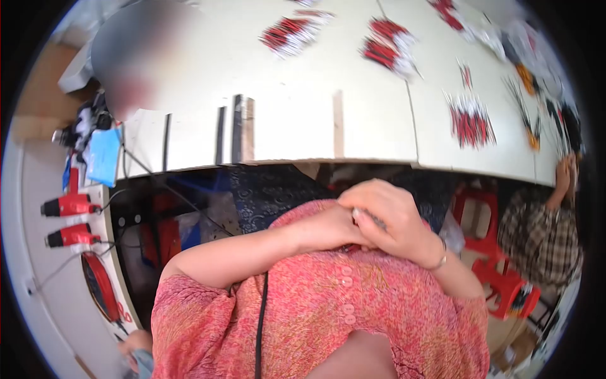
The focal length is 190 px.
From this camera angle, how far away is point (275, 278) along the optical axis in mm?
223

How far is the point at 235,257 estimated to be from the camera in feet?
0.810

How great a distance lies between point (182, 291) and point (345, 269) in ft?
0.695

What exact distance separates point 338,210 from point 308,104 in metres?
0.158

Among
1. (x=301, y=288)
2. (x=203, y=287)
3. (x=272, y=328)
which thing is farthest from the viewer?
(x=203, y=287)

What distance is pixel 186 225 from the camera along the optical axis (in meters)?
0.924

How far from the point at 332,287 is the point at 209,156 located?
262 millimetres

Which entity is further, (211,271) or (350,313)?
(211,271)

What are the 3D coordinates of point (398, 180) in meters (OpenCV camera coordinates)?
(0.251, -0.052, 0.423)

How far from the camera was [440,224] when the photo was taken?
1.285 ft

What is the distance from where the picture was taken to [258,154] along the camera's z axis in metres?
0.271

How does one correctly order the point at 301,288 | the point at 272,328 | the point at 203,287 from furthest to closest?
the point at 203,287
the point at 301,288
the point at 272,328

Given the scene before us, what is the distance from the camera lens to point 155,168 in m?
0.304

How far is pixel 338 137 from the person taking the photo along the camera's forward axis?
251 mm

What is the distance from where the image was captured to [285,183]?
0.446 m

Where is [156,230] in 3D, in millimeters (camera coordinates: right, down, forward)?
(-778, 161, 868)

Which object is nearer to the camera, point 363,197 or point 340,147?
point 363,197

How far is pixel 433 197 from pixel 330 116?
0.329 meters

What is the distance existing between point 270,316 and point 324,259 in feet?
0.324

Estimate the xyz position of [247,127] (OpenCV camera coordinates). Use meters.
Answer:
(-0.073, -0.112, 0.271)

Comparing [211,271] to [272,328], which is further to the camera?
[211,271]

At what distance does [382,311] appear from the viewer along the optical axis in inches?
7.00

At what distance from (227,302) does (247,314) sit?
3.4cm
